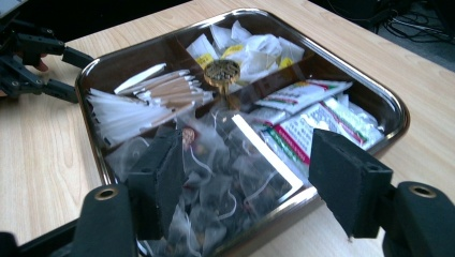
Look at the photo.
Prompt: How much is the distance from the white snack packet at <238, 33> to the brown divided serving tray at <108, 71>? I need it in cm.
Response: 17.2

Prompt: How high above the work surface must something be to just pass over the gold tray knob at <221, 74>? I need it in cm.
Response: 8.6

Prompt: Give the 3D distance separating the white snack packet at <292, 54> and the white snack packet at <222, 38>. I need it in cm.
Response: 9.3

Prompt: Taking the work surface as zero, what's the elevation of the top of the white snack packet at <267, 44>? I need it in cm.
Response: 5.8

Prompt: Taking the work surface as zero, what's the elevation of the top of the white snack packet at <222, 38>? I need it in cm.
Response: 5.5

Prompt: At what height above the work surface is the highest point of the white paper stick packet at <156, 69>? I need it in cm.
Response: 4.7

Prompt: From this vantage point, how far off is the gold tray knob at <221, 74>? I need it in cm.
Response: 20.5

